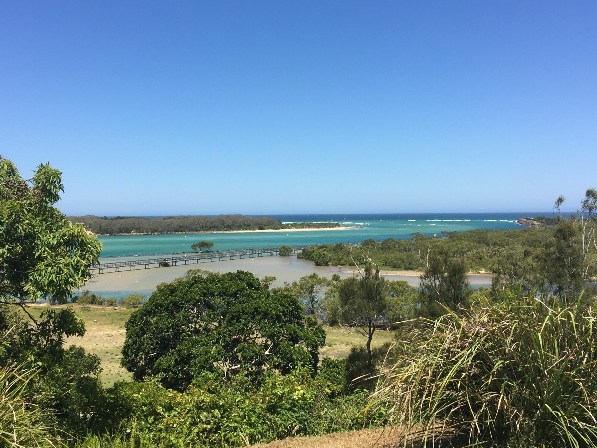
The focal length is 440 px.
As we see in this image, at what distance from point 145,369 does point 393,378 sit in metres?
7.55

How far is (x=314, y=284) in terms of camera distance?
28.5 m

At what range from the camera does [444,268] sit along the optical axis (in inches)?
483

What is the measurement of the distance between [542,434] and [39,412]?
15.8 feet

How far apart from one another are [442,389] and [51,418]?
219 inches

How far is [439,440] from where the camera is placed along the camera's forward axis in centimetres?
468

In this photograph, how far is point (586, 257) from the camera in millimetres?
12855

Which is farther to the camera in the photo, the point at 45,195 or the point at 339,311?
the point at 339,311

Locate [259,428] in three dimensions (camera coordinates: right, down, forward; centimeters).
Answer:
(-62, 321, 705)

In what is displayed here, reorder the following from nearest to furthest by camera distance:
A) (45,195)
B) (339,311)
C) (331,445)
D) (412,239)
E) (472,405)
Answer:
1. (472,405)
2. (331,445)
3. (45,195)
4. (339,311)
5. (412,239)

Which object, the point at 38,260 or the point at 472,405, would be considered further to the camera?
the point at 38,260

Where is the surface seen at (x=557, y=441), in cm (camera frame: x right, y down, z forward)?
(236, 198, 416)

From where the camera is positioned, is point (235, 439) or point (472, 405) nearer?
point (472, 405)

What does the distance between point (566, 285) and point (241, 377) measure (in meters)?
9.45

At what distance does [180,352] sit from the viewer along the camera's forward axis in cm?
1005

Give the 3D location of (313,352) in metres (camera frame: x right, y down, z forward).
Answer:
(0.37, 3.15, 10.96)

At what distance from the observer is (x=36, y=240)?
6.08 m

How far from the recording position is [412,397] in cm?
448

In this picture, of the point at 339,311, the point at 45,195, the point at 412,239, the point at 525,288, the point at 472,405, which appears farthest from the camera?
the point at 412,239

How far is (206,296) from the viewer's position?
1136 centimetres

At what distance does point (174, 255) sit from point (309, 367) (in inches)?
2089

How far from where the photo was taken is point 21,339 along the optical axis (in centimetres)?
671

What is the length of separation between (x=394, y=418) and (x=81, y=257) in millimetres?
4840
